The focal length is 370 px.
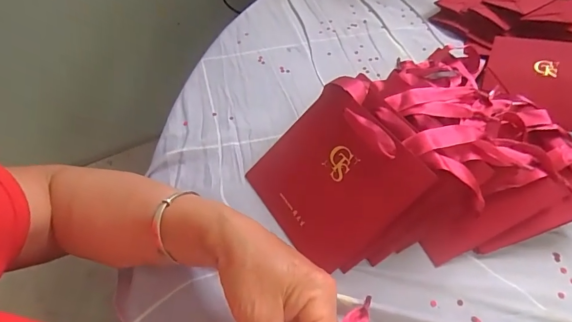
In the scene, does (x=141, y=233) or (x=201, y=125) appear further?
(x=201, y=125)

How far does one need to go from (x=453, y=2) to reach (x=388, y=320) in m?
0.557

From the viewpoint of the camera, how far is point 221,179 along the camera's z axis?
40.7 cm

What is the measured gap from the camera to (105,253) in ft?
1.044

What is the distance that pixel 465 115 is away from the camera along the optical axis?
0.367m

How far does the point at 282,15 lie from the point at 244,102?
9.00 inches

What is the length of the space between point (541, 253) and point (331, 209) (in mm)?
219

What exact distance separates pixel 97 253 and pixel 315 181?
20.5 cm

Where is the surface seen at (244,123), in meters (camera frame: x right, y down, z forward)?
(-0.050, -0.046, 0.450)

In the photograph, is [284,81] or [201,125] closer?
[201,125]

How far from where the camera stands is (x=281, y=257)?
24.3cm

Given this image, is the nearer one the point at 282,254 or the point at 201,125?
the point at 282,254

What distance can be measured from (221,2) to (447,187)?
1327 millimetres

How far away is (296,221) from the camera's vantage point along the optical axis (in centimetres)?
35.9

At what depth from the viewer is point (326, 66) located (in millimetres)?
540

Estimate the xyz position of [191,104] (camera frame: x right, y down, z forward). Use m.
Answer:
(-0.119, -0.071, 0.470)

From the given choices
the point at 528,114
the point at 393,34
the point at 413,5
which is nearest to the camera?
the point at 528,114

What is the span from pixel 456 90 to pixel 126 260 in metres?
0.357

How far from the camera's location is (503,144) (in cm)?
35.9

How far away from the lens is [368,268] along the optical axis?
34.5 cm

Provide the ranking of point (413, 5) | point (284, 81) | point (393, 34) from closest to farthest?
point (284, 81)
point (393, 34)
point (413, 5)

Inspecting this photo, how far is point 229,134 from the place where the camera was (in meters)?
0.435

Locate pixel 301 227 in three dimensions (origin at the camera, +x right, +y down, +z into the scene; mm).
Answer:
(15, 64, 354)
